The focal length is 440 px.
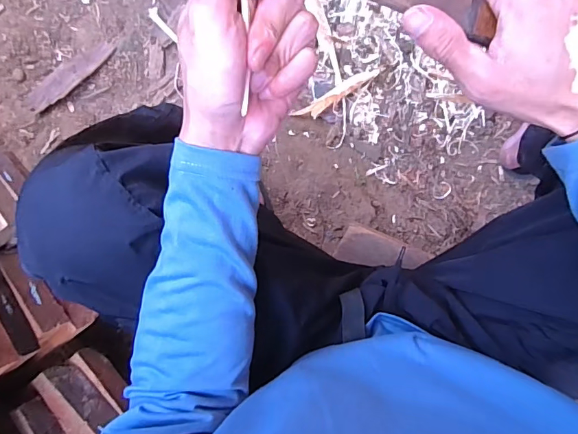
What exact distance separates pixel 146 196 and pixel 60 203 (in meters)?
0.058

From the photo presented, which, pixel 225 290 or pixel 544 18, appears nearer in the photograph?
pixel 544 18

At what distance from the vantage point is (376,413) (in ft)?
1.035

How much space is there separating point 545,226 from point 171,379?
37.5 cm

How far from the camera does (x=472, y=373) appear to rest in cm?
37.8

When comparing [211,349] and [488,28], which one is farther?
[211,349]

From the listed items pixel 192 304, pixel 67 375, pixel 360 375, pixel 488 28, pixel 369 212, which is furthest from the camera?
pixel 369 212

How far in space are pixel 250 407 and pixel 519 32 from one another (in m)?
0.304

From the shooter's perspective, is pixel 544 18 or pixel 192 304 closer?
pixel 544 18

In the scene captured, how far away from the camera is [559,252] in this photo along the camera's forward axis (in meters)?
0.425

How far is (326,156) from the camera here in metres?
0.806

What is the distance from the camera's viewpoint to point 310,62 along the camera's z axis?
0.904 feet

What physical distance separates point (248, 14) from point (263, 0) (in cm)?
1.3

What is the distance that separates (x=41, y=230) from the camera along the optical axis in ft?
1.047

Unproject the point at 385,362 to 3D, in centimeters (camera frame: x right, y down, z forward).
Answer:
(8.6, 12.9, 38.9)

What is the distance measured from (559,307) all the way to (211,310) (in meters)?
0.333

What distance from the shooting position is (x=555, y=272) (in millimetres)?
426

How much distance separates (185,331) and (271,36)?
0.206m

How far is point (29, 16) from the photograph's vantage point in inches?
33.65

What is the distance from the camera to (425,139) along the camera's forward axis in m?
0.819

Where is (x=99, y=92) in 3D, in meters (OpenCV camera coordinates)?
(-0.353, -0.232, 0.837)

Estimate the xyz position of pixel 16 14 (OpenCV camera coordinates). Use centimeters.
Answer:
(-51.5, -38.3, 85.7)

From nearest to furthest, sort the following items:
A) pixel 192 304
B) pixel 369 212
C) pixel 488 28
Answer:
pixel 488 28, pixel 192 304, pixel 369 212
